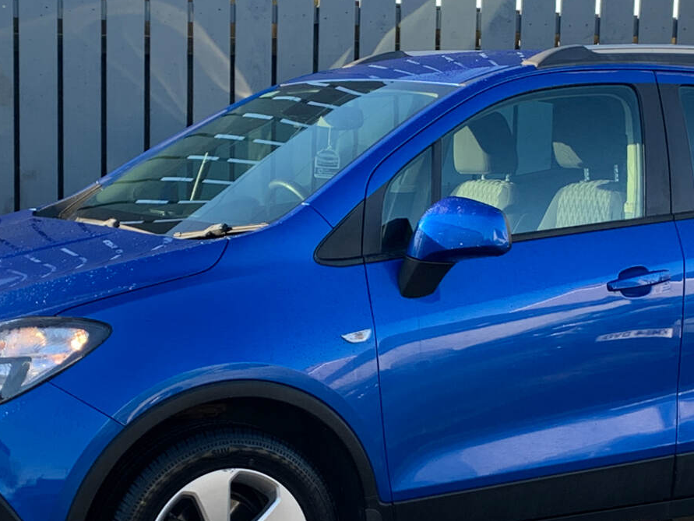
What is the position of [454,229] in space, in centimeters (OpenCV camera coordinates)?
(31, -9, 444)

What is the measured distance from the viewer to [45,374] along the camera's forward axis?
4.08 meters

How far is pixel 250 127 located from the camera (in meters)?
5.39

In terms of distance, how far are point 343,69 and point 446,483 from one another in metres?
1.81

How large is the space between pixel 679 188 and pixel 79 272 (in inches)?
78.1

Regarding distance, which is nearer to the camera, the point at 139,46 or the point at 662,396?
the point at 662,396

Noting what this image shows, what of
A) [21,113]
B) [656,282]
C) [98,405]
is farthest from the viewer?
[21,113]

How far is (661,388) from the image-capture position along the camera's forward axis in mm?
4902

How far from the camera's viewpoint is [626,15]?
24.7ft

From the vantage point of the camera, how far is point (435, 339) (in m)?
4.52

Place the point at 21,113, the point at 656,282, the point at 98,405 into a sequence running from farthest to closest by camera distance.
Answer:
the point at 21,113 > the point at 656,282 > the point at 98,405

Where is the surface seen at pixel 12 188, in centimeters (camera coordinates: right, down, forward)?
(-151, -32, 708)

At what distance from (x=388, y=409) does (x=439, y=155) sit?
0.81 meters

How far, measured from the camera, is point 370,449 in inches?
176

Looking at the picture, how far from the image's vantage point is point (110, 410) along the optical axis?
4097 millimetres

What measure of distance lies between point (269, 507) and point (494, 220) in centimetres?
105

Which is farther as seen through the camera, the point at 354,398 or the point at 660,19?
the point at 660,19

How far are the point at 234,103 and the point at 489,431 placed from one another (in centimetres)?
230

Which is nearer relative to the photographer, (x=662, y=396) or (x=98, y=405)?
(x=98, y=405)

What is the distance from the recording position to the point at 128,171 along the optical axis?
5685 millimetres

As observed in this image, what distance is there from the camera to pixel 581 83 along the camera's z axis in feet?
16.6

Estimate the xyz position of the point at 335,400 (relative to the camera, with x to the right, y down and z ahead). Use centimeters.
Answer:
(-3, 40, 440)

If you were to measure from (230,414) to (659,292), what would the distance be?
144cm
